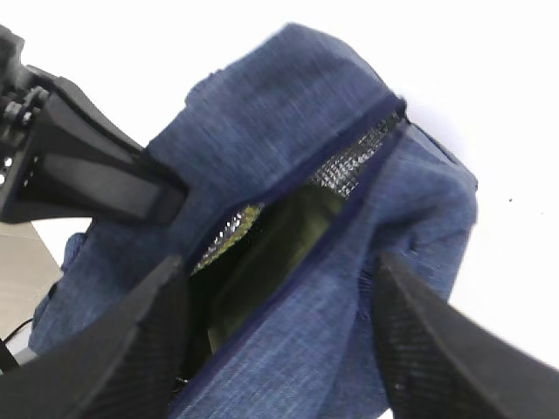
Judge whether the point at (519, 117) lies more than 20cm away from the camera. yes
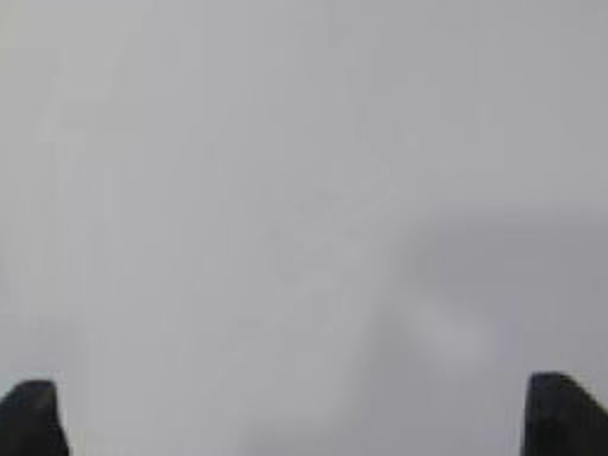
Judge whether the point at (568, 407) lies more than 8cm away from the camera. yes
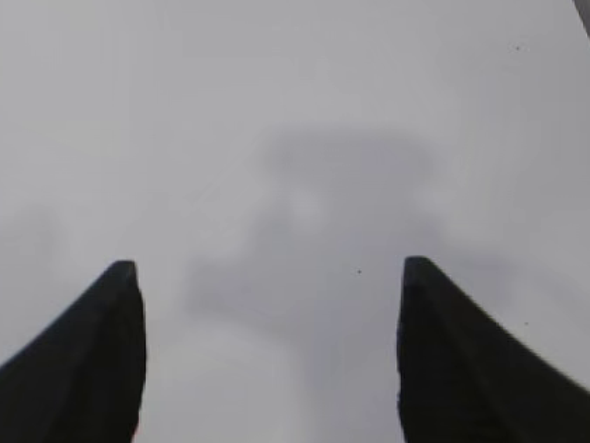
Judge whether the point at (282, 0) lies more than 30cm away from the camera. yes
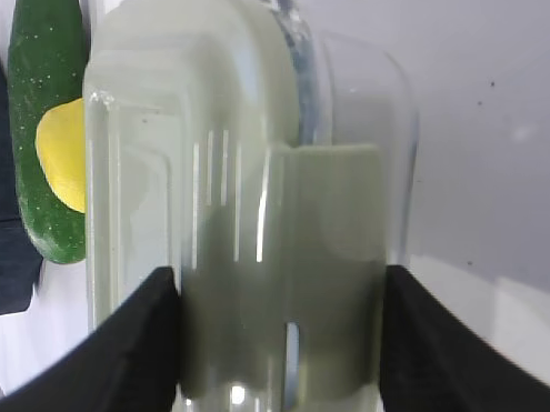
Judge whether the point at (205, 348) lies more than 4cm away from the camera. yes
